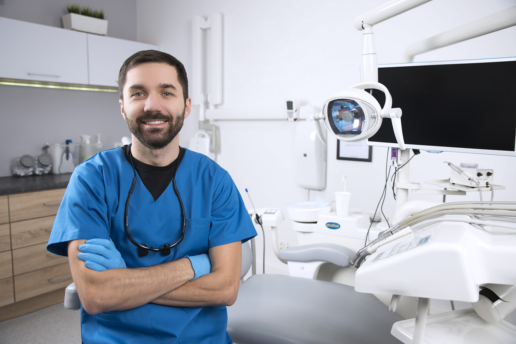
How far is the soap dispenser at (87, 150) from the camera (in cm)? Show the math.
Edge pixels: (83, 134), (82, 162)
Real span ≈ 22.8 cm
Span in pixels = √((83 - 82)² + (162 - 134)²) = 28 px
Focal length ≈ 360 px
Distance = focal length × real span / span in pixels = 360 × 22.8 / 28 = 293.1 cm
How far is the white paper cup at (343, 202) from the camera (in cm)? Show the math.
Edge pixels: (342, 191), (342, 216)
Real span ≈ 11.1 cm
Span in pixels = 216 - 191 = 25 px
Distance = focal length × real span / span in pixels = 360 × 11.1 / 25 = 159.8 cm
